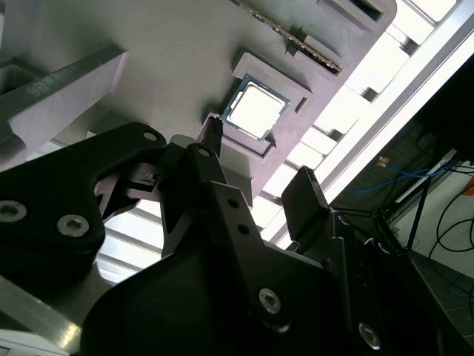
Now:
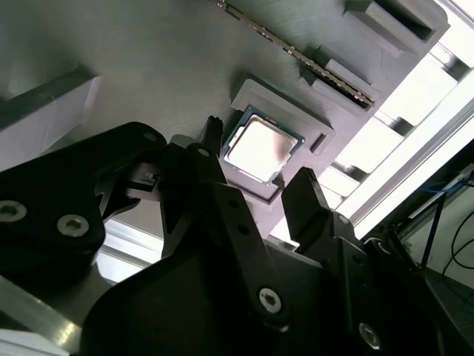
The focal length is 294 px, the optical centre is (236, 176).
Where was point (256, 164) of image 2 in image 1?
[252, 122]
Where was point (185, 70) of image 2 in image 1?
[196, 46]
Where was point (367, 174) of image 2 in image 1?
[343, 135]
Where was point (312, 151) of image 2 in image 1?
[297, 112]
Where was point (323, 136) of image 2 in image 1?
[304, 99]
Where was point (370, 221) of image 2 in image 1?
[348, 174]
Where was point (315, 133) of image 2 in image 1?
[299, 96]
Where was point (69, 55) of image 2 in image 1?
[104, 35]
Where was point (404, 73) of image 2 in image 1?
[366, 48]
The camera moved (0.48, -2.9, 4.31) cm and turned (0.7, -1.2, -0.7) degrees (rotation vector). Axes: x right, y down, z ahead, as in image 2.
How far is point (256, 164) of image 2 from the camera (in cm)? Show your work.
Match in image 1: (252, 122)
Lens distortion: small
With the camera's turn undone = (252, 122) rotated by (-0.7, 1.2, 0.7) degrees = (259, 126)
Disparity in y = 126 − 164 = -38 px
Pixels from centre = 126 − 176 = -50 px
Depth = (focal length × move down − pixels from centre × move ahead) ÷ disparity = (294 × (-2.9) − (-50) × 4.31) ÷ (-38) = (-852.6 − (-215.5)) ÷ (-38) = -637.1 ÷ (-38) = 16.8 cm
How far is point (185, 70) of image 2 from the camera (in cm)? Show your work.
Match in image 1: (196, 46)
Lens distortion: small
With the camera's turn undone = (196, 46) rotated by (-0.7, 1.2, 0.7) degrees = (204, 50)
Disparity in y = 50 − 70 = -20 px
Pixels from centre = 50 − 176 = -126 px
Depth = (focal length × move down − pixels from centre × move ahead) ÷ disparity = (294 × (-2.9) − (-126) × 4.31) ÷ (-20) = (-852.6 − (-543.06)) ÷ (-20) = -309.54 ÷ (-20) = 15.5 cm
